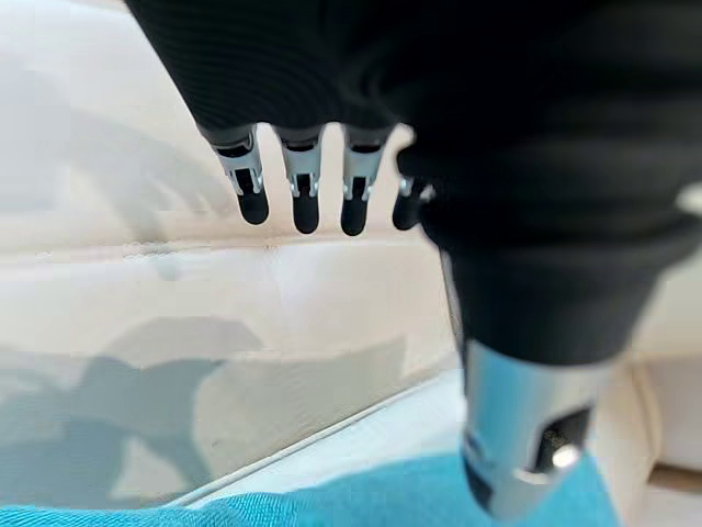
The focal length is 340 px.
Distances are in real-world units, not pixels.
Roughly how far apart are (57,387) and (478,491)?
0.238 metres

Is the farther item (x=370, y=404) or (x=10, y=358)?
(x=370, y=404)

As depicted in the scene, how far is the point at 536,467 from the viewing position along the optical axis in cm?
7.2

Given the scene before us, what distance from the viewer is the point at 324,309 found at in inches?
12.30

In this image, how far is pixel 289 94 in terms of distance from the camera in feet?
0.266

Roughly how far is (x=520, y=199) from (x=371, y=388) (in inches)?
12.63

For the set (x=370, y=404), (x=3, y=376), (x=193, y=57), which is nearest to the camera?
(x=193, y=57)

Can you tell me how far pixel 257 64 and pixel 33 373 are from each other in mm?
228

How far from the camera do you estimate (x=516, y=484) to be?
7.7 centimetres

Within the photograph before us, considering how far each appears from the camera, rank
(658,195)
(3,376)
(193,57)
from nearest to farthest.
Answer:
(658,195)
(193,57)
(3,376)

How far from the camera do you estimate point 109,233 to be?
0.219 m

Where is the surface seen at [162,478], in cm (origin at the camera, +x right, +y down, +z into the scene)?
(-13.1, 13.1, 23.1)

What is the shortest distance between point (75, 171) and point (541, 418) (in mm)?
268

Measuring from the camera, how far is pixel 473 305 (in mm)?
64

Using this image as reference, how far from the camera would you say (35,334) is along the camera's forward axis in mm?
197

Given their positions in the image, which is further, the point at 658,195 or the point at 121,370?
the point at 121,370

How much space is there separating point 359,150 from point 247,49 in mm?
88

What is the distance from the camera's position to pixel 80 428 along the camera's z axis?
20.8 cm

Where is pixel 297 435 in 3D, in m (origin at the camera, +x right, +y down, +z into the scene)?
(-0.052, 0.131, 0.296)

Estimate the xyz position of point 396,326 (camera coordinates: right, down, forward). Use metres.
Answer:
(0.041, 0.046, 0.368)

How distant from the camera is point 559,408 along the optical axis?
6.4 centimetres

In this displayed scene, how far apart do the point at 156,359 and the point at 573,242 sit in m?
0.255

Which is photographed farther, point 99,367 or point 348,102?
point 99,367
